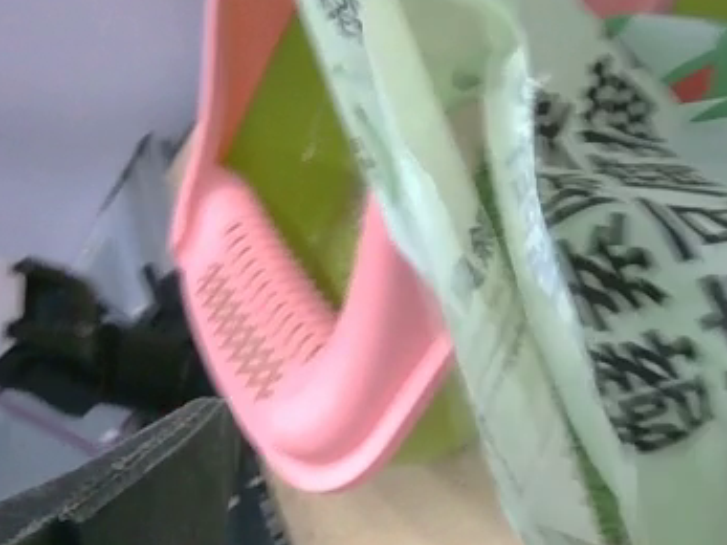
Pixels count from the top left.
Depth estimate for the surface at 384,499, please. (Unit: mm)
506mm.

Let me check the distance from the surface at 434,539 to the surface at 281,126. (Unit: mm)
278mm.

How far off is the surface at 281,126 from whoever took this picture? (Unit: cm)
59.6cm.

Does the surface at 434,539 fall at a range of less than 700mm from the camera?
Yes.

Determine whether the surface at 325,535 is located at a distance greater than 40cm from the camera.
Yes.

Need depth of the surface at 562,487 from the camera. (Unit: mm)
153mm.

